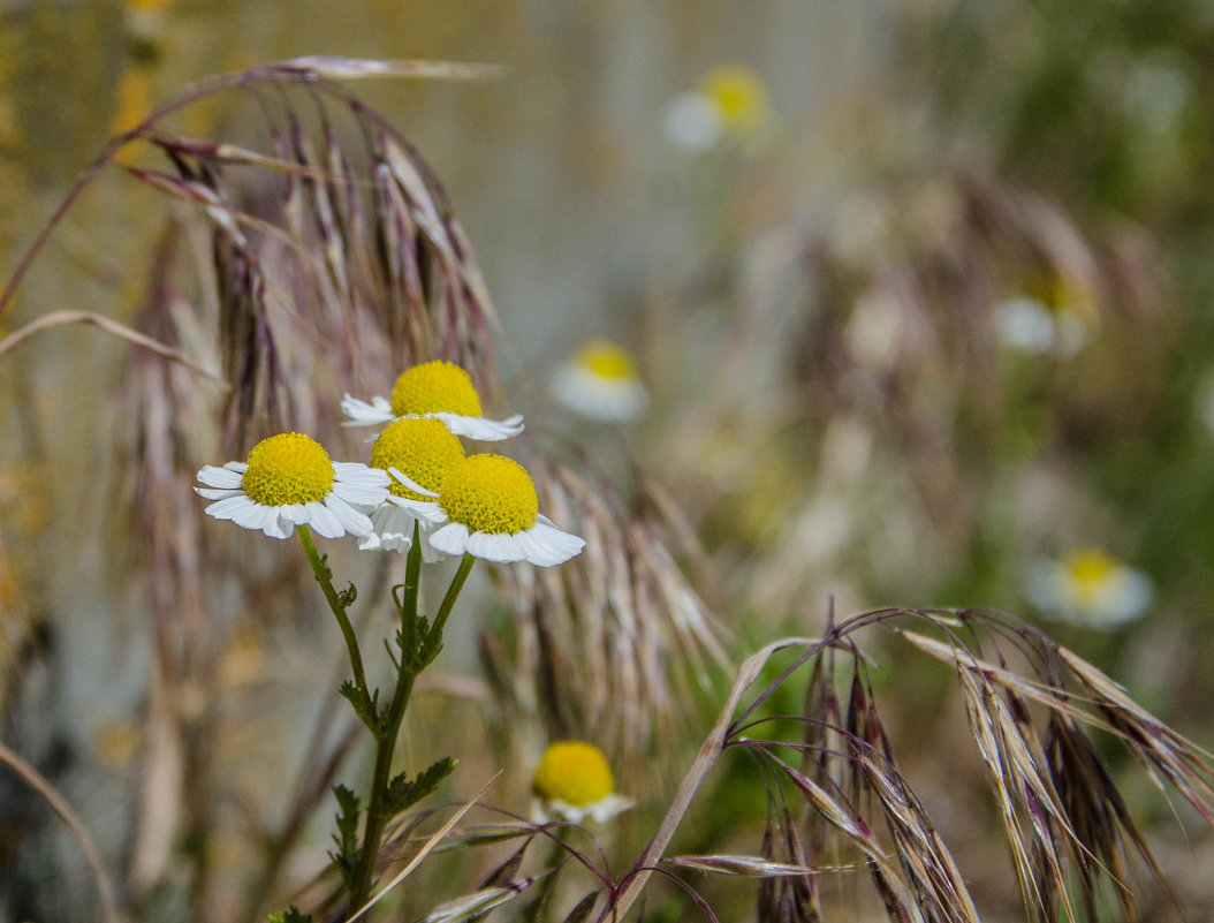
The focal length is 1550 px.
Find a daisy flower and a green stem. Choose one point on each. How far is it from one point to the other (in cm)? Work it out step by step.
Daisy flower: at (294, 489), depth ≈ 14.5 cm
Green stem: at (389, 726), depth ≈ 15.1 cm
Difference in the image plane ≈ 2.5 cm
Depth difference = 15.1 - 14.5 = 0.6 cm
Distance = √(difference in the image plane² + depth difference²) = √(2.5² + 0.6²) = 2.6 cm
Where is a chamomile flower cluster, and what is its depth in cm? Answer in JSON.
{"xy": [400, 482], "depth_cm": 14.9}
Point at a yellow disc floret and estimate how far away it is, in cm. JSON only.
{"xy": [491, 496], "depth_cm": 14.6}
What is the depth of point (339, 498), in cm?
14.6
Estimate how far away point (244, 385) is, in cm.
18.2
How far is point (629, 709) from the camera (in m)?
0.203
